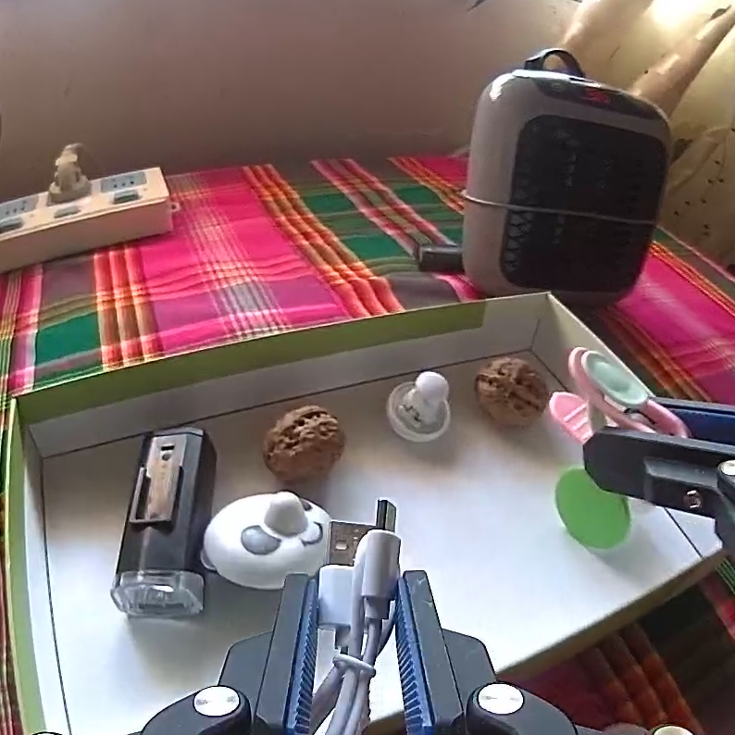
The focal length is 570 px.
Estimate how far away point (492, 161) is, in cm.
25.7
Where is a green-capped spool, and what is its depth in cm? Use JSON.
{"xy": [591, 510], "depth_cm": 19.1}
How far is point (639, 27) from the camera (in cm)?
41.8
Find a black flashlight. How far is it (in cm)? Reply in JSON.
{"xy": [166, 519], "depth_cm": 16.8}
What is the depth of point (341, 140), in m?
0.52
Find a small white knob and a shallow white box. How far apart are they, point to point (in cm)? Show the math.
Small white knob: pixel (420, 408), depth ≈ 21.8 cm
Shallow white box: pixel (261, 362), depth ≈ 22.1 cm
Difference in the image plane ≈ 6.5 cm
Depth difference = 22.1 - 21.8 = 0.3 cm
Distance = √(difference in the image plane² + depth difference²) = √(6.5² + 0.3²) = 6.5 cm
